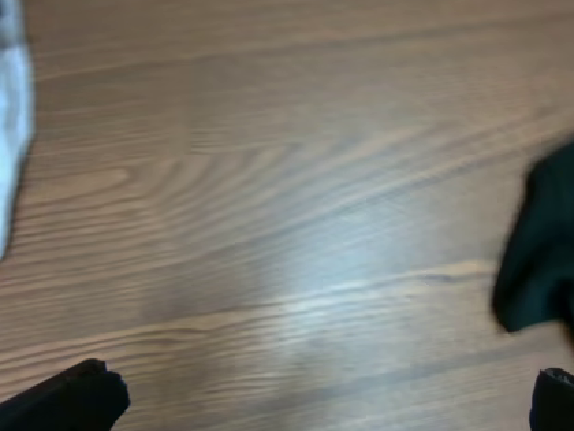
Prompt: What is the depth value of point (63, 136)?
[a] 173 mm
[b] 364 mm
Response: [b]

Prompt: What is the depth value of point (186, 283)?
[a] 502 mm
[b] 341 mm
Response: [b]

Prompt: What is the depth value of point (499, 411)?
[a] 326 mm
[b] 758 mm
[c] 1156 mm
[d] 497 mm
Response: [a]

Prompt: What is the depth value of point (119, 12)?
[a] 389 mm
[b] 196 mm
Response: [a]

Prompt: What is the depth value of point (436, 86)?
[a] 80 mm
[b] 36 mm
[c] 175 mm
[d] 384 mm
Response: [d]

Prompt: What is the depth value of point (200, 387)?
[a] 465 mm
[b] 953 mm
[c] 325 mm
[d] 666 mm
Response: [c]

